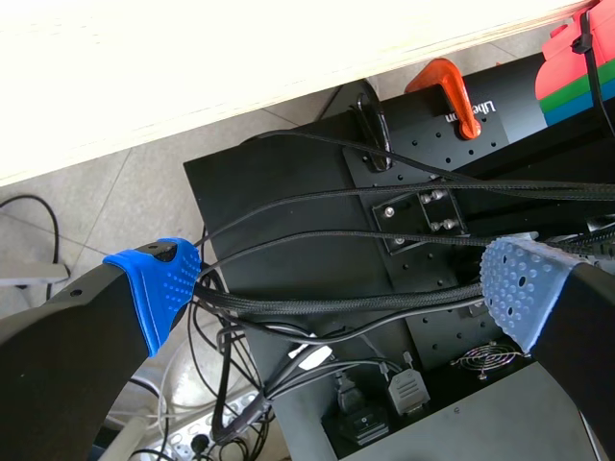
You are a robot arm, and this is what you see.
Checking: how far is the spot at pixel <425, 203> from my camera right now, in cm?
38.8cm
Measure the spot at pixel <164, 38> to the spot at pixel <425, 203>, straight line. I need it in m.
0.298m
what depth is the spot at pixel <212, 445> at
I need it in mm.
820mm
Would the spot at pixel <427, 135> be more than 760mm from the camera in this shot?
nope
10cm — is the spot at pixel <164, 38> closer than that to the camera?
nope
